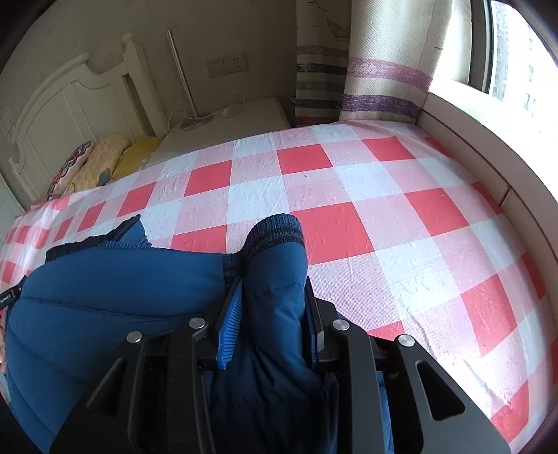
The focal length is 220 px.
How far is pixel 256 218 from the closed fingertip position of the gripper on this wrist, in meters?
0.078

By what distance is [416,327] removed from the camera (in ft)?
0.361

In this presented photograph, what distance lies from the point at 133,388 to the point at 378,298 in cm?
14.0

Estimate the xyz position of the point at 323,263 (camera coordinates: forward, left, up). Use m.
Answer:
(0.152, -0.031, -0.023)

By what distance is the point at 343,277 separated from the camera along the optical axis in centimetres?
14.2

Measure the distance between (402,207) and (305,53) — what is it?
57.6cm

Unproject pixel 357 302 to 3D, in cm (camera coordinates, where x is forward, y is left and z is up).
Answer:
(12.9, -5.0, -4.6)

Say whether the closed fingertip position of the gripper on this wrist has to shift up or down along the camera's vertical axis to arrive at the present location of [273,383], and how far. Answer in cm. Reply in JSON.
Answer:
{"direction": "down", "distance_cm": 2.8}

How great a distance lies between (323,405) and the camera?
6.8 centimetres

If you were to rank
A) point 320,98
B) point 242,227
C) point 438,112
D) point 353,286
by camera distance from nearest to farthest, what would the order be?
1. point 353,286
2. point 242,227
3. point 438,112
4. point 320,98

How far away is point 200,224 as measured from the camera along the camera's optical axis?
0.638 feet

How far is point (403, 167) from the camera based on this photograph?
0.687 ft

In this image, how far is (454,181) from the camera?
0.613 ft

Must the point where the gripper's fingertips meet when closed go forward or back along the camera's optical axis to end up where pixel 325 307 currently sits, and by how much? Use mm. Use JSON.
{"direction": "back", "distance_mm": 37}

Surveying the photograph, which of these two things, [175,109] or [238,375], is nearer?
[238,375]

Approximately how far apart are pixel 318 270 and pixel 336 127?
0.749 feet

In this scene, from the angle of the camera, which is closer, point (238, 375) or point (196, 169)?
point (238, 375)

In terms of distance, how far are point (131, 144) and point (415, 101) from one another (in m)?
1.138

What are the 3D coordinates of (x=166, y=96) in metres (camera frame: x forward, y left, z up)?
(0.741, 0.524, 0.618)

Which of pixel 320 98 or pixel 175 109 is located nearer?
pixel 320 98

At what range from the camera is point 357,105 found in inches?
10.43

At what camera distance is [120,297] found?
0.118 metres

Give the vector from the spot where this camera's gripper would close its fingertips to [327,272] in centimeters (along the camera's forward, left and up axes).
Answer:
(1.7, -3.1, 0.8)

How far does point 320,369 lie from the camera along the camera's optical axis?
66 millimetres

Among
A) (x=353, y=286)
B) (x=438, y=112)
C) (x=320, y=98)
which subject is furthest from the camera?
(x=320, y=98)

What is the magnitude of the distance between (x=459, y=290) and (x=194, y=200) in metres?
0.261

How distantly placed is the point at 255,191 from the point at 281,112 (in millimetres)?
621
